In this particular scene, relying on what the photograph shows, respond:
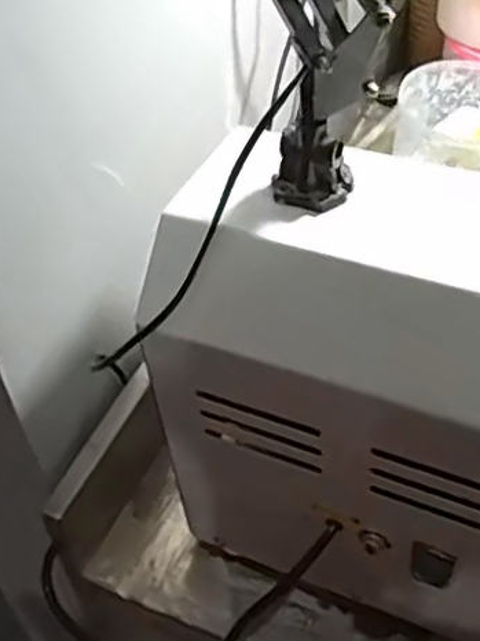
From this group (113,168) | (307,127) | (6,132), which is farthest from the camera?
(113,168)

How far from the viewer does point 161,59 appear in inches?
21.57

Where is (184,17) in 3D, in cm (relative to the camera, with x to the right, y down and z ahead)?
(-3.8, -21.1, 54.1)

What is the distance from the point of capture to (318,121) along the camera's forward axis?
44.6 centimetres

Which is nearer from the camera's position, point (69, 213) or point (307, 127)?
point (307, 127)

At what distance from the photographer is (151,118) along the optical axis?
0.564 meters

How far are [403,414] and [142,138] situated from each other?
0.909ft

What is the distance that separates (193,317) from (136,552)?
288 millimetres

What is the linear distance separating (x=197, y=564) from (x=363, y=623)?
146 millimetres

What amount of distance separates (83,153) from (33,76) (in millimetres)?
64

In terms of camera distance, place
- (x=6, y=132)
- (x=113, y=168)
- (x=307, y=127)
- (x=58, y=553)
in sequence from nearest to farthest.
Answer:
1. (x=307, y=127)
2. (x=6, y=132)
3. (x=113, y=168)
4. (x=58, y=553)

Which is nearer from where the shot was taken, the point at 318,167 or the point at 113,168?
the point at 318,167

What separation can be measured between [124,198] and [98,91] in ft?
0.261

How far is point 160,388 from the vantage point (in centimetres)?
51.9

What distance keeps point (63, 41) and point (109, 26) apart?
3.3cm

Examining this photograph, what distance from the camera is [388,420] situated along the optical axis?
1.486ft

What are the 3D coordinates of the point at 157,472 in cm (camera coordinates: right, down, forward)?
(-7.4, 13.7, 70.9)

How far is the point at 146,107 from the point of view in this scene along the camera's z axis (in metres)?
0.560

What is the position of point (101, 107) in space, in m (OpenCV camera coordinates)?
(-0.096, -0.147, 0.542)

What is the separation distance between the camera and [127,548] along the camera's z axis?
67.0cm

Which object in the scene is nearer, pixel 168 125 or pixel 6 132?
pixel 6 132

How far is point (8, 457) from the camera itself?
2.511ft

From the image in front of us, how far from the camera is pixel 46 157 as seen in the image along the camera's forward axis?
535 mm
